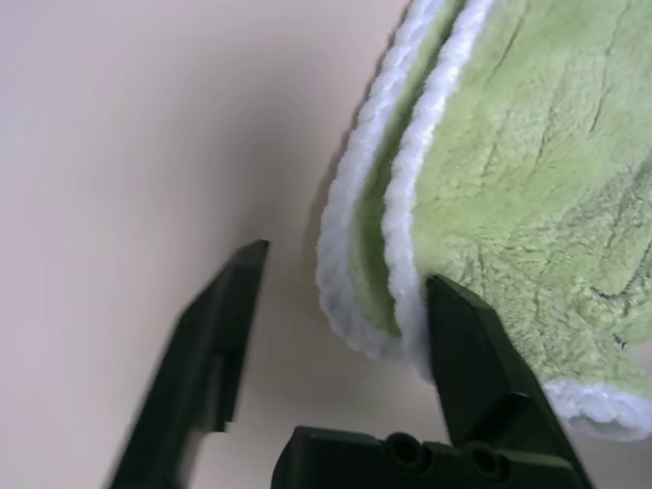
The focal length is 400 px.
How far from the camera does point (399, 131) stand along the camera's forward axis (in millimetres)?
129

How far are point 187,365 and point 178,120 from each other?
0.309 feet

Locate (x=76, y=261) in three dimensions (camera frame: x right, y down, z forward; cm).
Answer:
(-9.0, 0.5, 14.4)

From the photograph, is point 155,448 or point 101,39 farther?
point 101,39

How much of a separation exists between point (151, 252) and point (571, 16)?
0.529ft

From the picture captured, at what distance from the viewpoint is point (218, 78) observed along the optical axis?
0.445ft

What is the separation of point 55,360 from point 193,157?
93 millimetres

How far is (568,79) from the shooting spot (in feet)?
0.430

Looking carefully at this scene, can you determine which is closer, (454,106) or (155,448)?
(155,448)

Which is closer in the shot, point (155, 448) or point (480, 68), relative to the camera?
point (155, 448)

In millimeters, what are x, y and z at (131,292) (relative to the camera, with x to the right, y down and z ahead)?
(-70, 16, 144)

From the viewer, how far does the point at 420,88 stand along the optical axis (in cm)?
12.8

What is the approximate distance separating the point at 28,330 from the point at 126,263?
0.158 feet

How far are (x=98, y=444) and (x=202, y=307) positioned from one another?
11.1 cm

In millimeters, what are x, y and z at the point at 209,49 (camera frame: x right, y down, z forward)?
(-39, -67, 135)

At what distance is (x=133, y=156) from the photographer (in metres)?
0.139

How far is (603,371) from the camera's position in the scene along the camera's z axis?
12.8 cm

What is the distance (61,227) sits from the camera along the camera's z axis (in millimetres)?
143

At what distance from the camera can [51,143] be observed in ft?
0.461

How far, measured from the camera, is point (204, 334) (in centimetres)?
8.0

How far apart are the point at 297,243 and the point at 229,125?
4.6 centimetres
